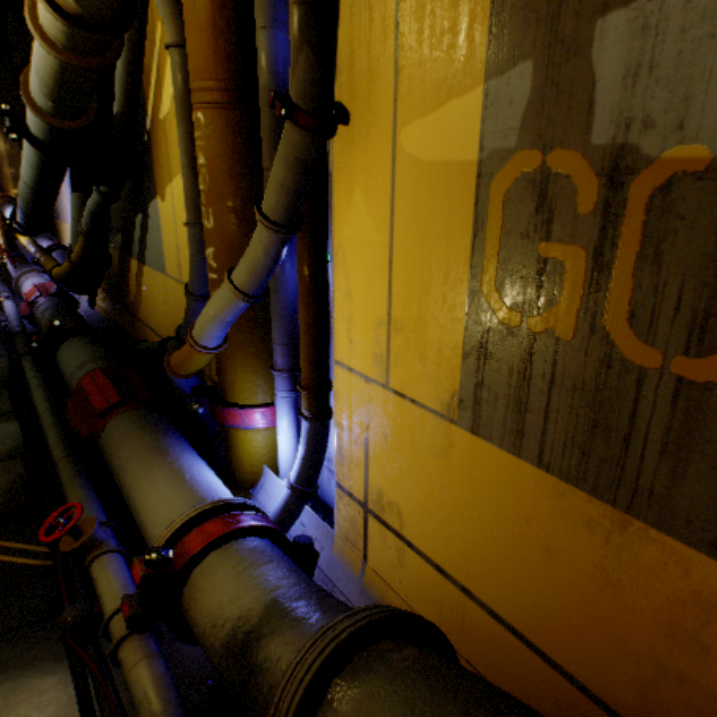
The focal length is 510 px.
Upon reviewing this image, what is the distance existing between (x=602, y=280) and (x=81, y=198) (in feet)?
25.4

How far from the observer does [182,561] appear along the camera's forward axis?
354cm

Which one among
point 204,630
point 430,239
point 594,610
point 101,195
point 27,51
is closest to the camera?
point 594,610

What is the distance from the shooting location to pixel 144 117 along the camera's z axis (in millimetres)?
6753

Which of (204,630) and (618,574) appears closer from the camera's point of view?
(618,574)

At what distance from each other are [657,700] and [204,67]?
5.14 meters

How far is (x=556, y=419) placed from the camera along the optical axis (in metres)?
2.24

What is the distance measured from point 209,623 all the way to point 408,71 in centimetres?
336

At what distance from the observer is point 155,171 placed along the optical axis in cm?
679

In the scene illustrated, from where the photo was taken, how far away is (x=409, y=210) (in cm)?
285

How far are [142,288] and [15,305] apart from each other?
6082mm

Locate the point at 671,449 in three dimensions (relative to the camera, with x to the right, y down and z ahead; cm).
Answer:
(121, 35, 181)

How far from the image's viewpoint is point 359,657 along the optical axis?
2171 millimetres

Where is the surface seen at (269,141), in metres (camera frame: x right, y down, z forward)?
(-0.69, -1.74, 4.23)

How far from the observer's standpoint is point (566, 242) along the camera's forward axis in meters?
2.06

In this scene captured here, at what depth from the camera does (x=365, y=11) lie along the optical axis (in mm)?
2889

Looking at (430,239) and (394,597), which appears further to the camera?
(394,597)

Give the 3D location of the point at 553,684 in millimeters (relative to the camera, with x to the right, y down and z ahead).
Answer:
(1034, 1724, 2519)

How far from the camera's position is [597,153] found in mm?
1883

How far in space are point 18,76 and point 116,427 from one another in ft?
50.1

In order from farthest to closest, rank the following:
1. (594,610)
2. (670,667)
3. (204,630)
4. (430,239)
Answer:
(204,630) → (430,239) → (594,610) → (670,667)

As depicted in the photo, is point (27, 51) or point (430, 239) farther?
point (27, 51)

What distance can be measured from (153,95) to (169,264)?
197 cm
